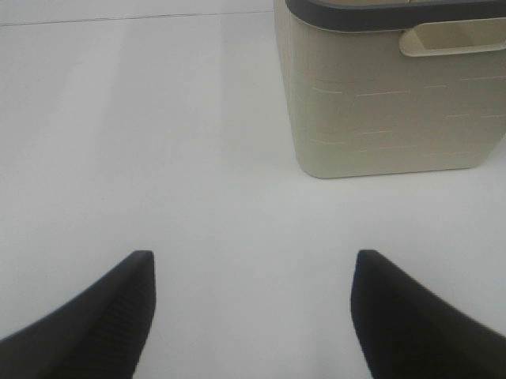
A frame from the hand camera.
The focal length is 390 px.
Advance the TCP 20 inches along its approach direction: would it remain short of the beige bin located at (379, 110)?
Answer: No
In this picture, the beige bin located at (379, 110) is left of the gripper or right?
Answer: Right
